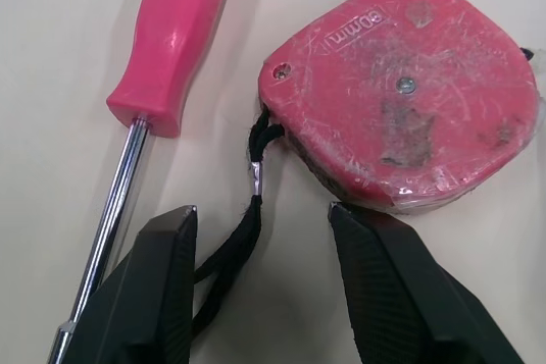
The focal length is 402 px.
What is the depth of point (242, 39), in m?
0.127
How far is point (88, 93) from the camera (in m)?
0.130
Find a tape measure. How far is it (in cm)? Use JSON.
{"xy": [407, 128], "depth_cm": 9.0}
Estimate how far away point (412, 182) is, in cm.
8.6
